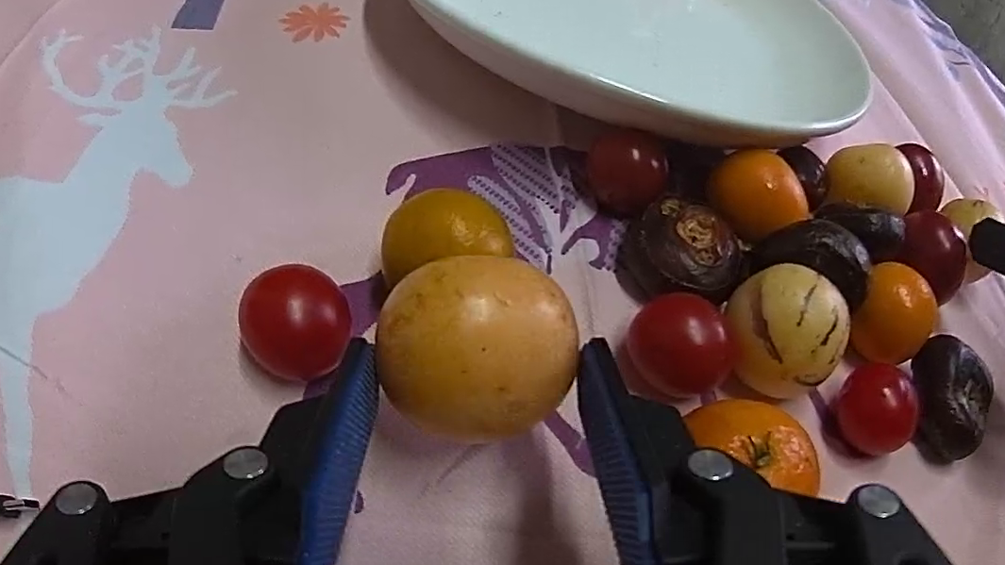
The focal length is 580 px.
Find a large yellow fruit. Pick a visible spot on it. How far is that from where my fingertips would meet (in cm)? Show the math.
Where the fingertips would meet: pixel (473, 363), depth ≈ 13.1 cm
Large yellow fruit: pixel (477, 346), depth ≈ 10.8 cm
Forward = object depth − fingertip depth = 10.8 − 13.1 = -2.3 cm
Right of the fingertips ≈ 0.1 cm
Down from the fingertips ≈ -0.9 cm
Straight-line distance = √(forward² + right² + down²) = √((-2.3)² + 0.1² + (-0.9)²) = 2.5 cm
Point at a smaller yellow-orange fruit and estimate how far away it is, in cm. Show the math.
Location: (447, 233)
Edge pixels: (381, 245), (501, 215)
Apparent span = √((501 − 381)² + (245 − 215)²) = 124 px
Real span ≈ 3.3 cm
Distance = focal length × real span / apparent span = 580 × 3.3 / 124 = 15.4 cm
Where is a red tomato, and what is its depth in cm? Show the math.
Location: (296, 320)
Edge pixels: (280, 265), (309, 382)
Apparent span = √((309 − 280)² + (382 − 265)²) = 121 px
Real span ≈ 3.1 cm
Distance = focal length × real span / apparent span = 580 × 3.1 / 121 = 14.9 cm
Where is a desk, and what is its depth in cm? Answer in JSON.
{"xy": [126, 346], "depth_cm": 14.2}
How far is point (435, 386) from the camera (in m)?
0.108
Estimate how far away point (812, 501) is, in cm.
6.9
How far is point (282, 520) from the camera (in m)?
0.067
